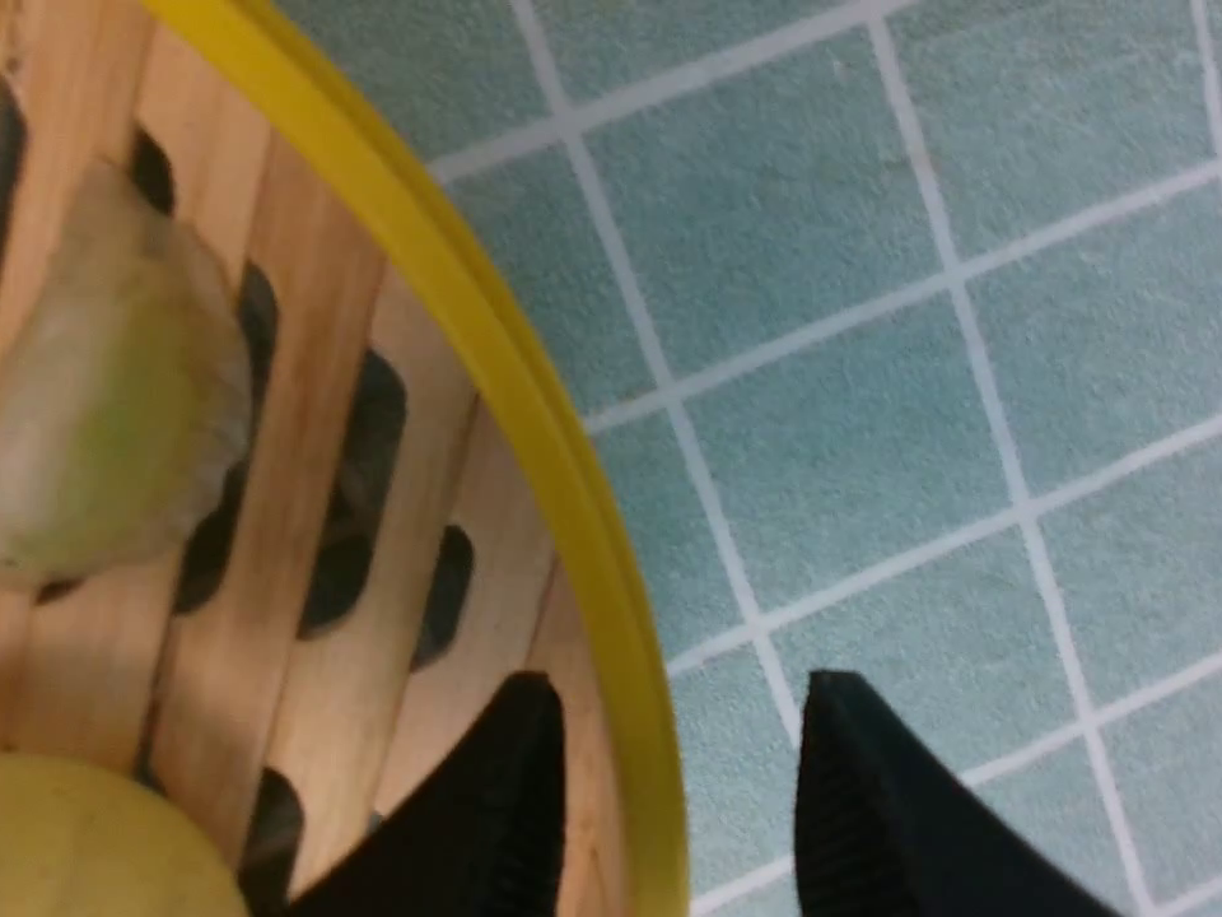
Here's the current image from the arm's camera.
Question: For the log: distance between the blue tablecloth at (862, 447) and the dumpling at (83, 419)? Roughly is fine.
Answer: approximately 0.11 metres

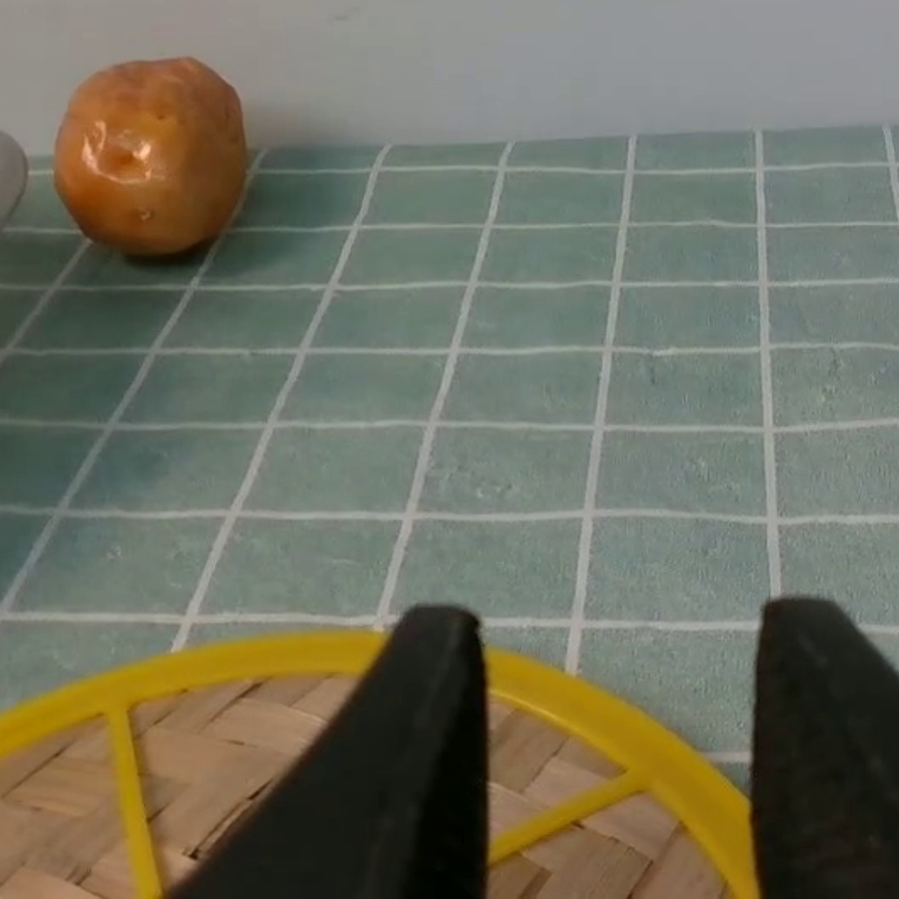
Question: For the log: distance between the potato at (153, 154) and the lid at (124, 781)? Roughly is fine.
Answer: approximately 0.23 metres

